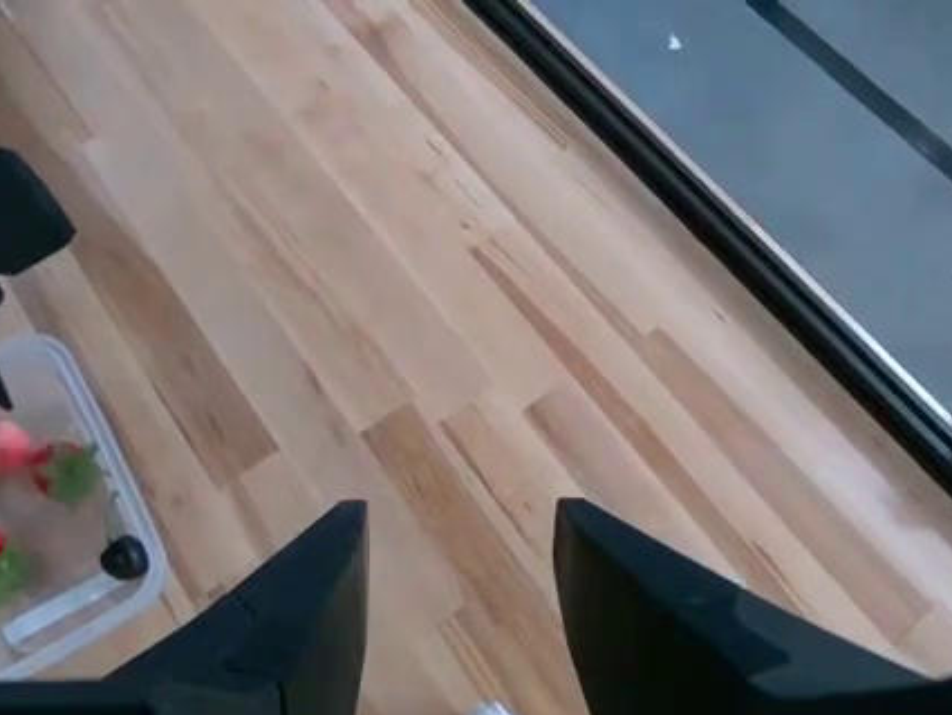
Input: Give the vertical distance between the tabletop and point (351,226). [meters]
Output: 0.000 meters
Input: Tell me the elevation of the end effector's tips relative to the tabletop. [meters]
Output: 0.315 meters
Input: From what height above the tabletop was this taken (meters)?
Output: 0.422 meters
